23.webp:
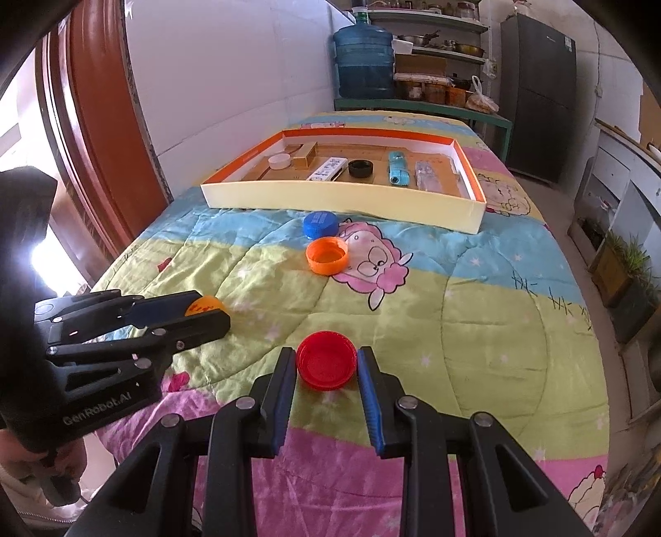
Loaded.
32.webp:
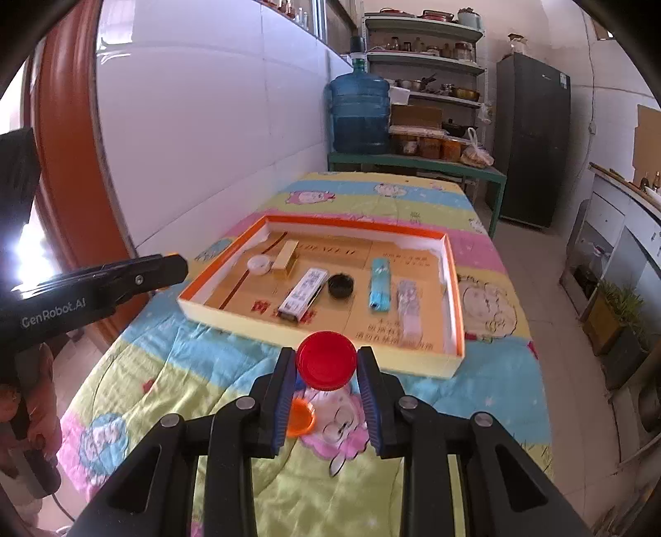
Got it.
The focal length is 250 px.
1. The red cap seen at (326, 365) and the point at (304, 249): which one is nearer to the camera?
The red cap seen at (326, 365)
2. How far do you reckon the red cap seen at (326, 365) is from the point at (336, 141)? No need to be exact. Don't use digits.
One hundred sixteen centimetres
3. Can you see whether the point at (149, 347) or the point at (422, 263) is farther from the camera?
The point at (422, 263)
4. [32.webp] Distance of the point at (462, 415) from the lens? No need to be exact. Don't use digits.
Seventeen centimetres
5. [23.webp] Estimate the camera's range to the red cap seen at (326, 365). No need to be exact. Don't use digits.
Twelve centimetres
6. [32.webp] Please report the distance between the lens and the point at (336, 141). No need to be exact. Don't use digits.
One hundred three centimetres
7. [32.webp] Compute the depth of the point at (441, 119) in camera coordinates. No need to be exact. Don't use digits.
Ninety centimetres
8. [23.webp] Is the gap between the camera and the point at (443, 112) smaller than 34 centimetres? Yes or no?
No
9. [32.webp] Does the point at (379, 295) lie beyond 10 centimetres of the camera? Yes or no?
Yes
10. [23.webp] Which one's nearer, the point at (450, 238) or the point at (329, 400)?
The point at (329, 400)
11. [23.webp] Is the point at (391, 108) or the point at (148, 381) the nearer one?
The point at (148, 381)
